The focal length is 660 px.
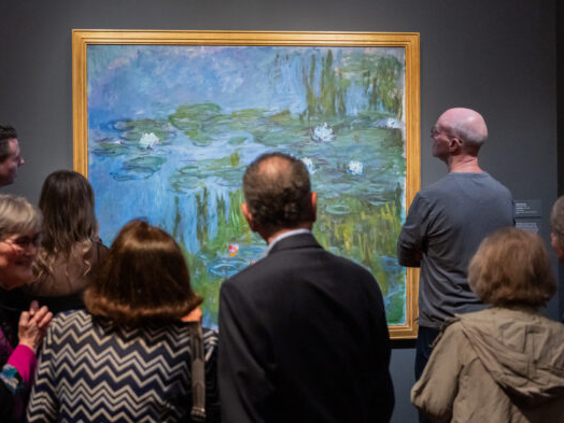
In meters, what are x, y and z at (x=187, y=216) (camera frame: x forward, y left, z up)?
(3.82, 0.55, -0.03)

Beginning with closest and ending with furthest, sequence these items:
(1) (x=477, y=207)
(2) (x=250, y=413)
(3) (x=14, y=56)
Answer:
(2) (x=250, y=413) < (1) (x=477, y=207) < (3) (x=14, y=56)

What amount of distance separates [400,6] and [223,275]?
6.41 ft

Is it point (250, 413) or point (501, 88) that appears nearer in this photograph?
point (250, 413)

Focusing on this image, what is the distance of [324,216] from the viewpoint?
155 inches

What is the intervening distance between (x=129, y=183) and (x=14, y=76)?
90 cm

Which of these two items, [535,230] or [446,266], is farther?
[535,230]

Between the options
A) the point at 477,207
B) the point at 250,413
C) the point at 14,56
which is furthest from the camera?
the point at 14,56

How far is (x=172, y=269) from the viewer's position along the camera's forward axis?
6.05 feet

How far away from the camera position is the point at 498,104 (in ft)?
13.8

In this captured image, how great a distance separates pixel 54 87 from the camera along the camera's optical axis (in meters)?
3.76

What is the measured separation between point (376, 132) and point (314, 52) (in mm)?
601

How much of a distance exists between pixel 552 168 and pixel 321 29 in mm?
1707

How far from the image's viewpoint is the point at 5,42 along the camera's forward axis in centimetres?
371

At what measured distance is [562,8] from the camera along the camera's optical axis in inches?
166

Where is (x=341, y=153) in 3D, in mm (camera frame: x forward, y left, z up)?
(3946, -352, 344)

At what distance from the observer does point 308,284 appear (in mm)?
1800

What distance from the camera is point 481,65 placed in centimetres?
418

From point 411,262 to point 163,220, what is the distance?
56.3 inches

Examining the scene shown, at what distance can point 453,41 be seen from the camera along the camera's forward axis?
4.14 metres

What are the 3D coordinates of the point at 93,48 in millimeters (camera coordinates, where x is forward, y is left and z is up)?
(3733, 1080, 930)

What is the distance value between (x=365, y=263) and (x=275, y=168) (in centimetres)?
219
